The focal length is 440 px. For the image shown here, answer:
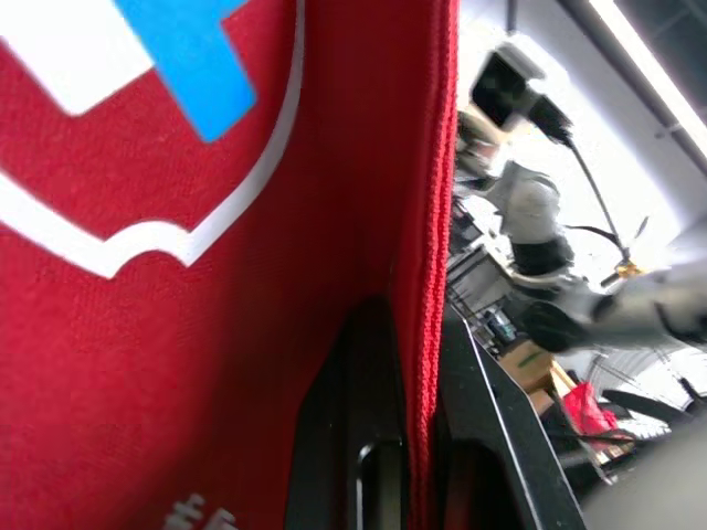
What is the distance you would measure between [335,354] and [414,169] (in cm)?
3.2

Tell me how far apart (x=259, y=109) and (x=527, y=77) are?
22.5 centimetres

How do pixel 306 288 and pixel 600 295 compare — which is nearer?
pixel 306 288

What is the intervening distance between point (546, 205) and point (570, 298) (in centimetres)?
10.2

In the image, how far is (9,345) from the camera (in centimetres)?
6.7

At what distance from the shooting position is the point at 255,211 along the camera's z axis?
8.6 cm

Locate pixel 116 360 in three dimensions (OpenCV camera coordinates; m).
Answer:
(-0.043, 0.017, 0.078)

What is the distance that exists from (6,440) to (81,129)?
5.3cm

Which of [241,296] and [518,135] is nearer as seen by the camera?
[241,296]

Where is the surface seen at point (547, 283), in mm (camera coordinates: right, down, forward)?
(169, 14, 382)

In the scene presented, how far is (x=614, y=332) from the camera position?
1.257 feet

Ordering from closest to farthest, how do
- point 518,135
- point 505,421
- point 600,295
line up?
point 505,421 < point 518,135 < point 600,295

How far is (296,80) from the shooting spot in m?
0.087

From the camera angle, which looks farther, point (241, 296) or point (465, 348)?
point (241, 296)

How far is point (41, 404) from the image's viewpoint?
7.2 centimetres

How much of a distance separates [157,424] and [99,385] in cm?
1.4

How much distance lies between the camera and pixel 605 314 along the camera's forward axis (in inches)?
15.18

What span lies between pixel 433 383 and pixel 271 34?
0.069 metres

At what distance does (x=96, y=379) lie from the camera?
7.7 centimetres

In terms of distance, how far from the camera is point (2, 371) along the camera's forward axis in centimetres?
6.8

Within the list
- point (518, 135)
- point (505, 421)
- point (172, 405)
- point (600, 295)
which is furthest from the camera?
point (600, 295)

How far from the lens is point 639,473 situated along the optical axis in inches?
11.04

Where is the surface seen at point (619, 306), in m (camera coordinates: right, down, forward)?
(0.233, 0.034, 0.381)
